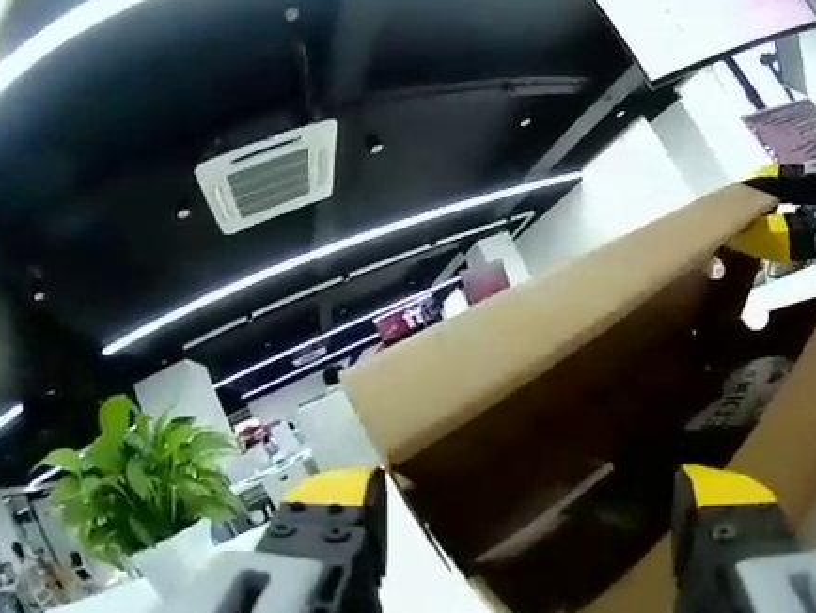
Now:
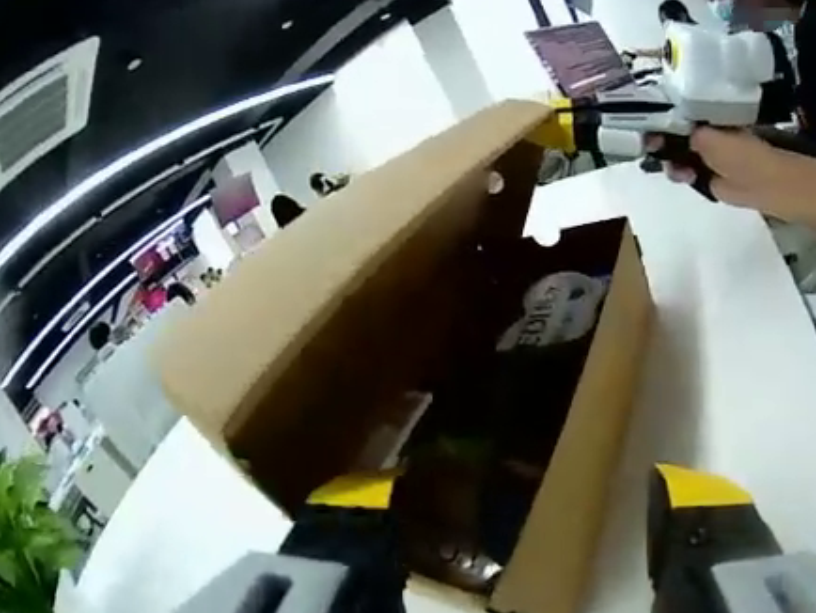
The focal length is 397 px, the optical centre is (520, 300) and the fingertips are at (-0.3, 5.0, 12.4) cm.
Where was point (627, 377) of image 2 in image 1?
[812, 460]
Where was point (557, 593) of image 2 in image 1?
out of view
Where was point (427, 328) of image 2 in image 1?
[625, 400]
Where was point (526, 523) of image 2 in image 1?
[618, 581]
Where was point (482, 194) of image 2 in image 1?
[703, 280]
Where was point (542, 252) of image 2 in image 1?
[751, 337]
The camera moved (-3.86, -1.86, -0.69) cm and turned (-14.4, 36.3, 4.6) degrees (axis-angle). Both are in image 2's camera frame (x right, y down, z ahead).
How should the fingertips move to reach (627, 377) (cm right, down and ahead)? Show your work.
Same point in image 1: (812, 460)
Lens distortion: too large to triangulate
Depth ≈ 25.9 cm
Right of the camera ≈ 7.2 cm
Down from the camera ≈ 5.2 cm
Offset = (right, down, depth) − fingertips = (7.2, 5.2, 25.9) − (-0.3, 5.0, 12.4) = (7.5, 0.2, 13.5) cm
If I closed now, would that point be between the fingertips? no
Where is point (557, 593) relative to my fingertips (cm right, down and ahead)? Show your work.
Same point in image 1: out of view, so can't triangulate
Depth ≈ 14.5 cm
Right of the camera ≈ 1.7 cm
Down from the camera ≈ 13.4 cm
Offset = (right, down, depth) − fingertips = (1.7, 13.4, 14.5) − (-0.3, 5.0, 12.4) = (2.0, 8.4, 2.1) cm
If I closed now, would that point be between the fingertips? no
